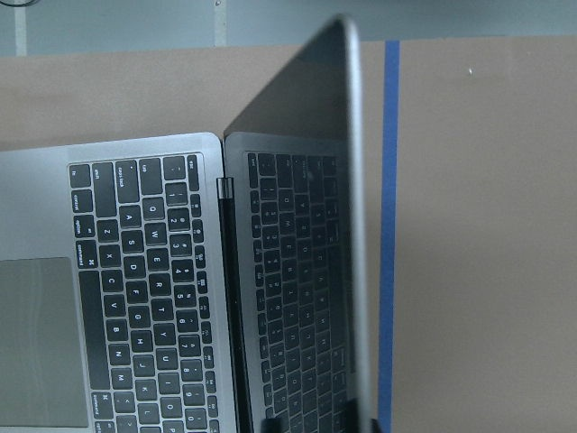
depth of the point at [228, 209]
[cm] 30.7
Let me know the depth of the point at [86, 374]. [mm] 327
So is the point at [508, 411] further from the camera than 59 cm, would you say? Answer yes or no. No
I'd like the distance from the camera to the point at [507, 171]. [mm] 294
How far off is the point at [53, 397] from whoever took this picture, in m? 0.332
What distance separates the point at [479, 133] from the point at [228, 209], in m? 0.186
